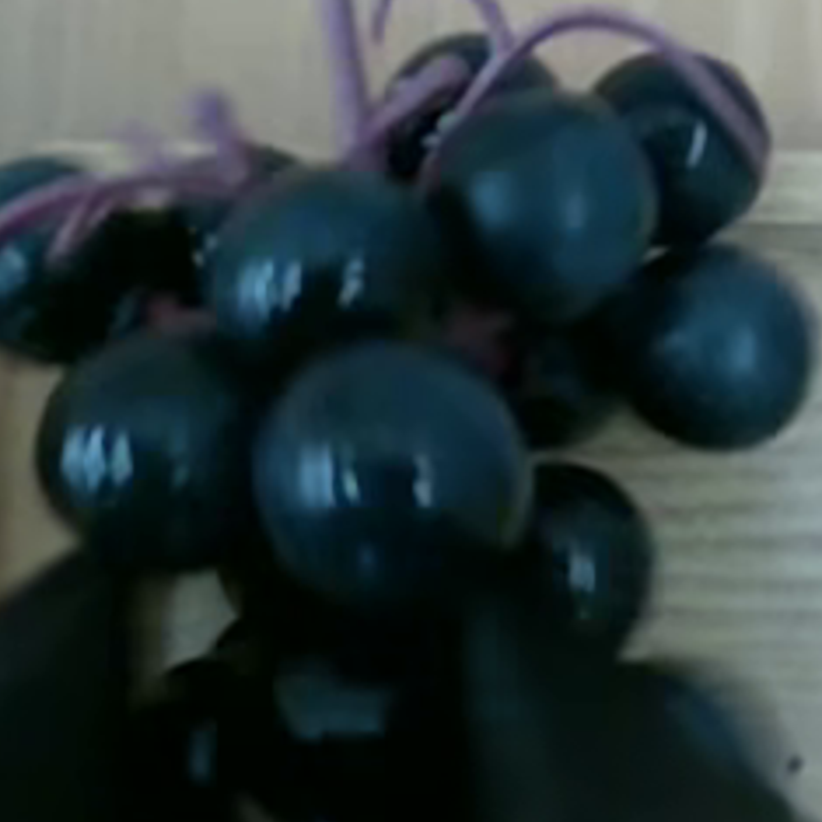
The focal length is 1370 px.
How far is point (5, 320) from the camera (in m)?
0.13
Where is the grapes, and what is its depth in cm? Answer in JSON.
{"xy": [369, 316], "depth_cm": 10.8}
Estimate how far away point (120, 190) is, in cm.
12.7
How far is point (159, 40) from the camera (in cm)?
18.6
